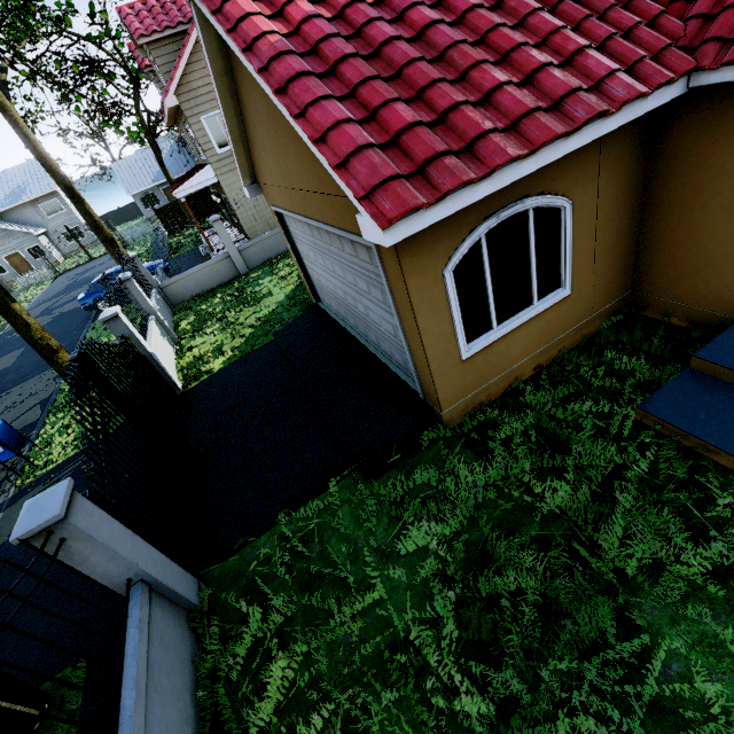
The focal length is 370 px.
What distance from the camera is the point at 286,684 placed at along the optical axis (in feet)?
12.0

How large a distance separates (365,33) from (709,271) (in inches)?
208

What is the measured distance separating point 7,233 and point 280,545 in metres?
50.0

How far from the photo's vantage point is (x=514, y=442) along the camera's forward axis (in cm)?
493

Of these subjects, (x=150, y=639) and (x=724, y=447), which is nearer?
(x=150, y=639)

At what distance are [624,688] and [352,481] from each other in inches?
130

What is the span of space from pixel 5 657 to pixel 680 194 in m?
11.2

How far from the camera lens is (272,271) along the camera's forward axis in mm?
14266

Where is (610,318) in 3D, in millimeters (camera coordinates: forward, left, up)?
(6164, -4093, 819)

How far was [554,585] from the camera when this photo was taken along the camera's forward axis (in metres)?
3.51

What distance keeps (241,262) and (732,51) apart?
14.4 metres

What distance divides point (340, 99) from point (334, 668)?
5769 mm

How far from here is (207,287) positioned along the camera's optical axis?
14.9 m

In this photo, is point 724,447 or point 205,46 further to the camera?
point 205,46

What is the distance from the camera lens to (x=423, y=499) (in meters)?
4.82

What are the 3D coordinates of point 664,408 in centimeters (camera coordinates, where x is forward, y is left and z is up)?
(449, -364, -51)

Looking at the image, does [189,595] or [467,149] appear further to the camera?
[189,595]

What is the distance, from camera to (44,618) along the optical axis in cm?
545

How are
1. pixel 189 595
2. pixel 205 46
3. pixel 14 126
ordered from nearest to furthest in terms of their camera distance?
pixel 189 595 → pixel 205 46 → pixel 14 126

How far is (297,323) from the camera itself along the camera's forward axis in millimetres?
9438

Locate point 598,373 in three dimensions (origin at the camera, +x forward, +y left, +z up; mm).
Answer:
(5305, -3340, -91)

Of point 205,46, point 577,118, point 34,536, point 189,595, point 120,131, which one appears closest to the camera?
point 34,536

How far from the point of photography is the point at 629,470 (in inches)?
160
